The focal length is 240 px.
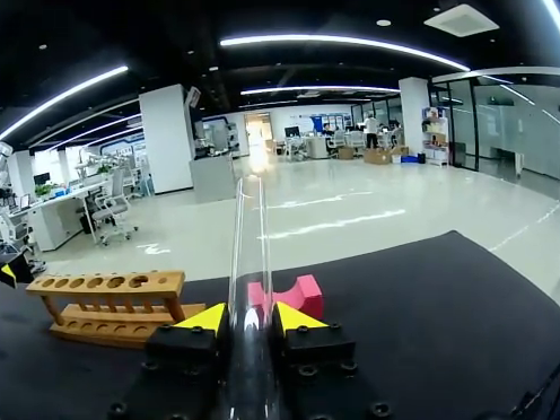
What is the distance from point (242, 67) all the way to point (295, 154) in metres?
2.485

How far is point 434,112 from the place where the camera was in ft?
15.707

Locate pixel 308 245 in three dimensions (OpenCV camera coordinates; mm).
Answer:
(272, 331, 2216)

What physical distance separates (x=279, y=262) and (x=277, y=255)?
0.122 m

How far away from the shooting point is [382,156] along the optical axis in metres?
5.429

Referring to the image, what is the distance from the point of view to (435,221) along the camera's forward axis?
7.669ft

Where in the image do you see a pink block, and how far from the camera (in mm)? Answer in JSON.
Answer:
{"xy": [300, 291], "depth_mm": 251}

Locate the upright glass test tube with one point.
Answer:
(247,262)

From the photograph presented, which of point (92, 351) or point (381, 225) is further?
point (381, 225)

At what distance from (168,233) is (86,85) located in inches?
120.65

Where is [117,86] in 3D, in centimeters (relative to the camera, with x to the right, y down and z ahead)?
(-311.8, -252.0, 344.9)

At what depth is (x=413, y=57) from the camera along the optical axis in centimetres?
377.9

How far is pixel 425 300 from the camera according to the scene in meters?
0.249

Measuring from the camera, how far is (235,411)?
6.9cm

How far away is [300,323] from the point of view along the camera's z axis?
9.4 cm

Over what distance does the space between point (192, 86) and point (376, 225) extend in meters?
4.778

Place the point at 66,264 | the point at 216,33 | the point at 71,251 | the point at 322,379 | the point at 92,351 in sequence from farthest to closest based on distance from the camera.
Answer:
1. the point at 216,33
2. the point at 71,251
3. the point at 66,264
4. the point at 92,351
5. the point at 322,379

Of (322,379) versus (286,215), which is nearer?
(322,379)

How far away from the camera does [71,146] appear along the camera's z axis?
449.1 centimetres
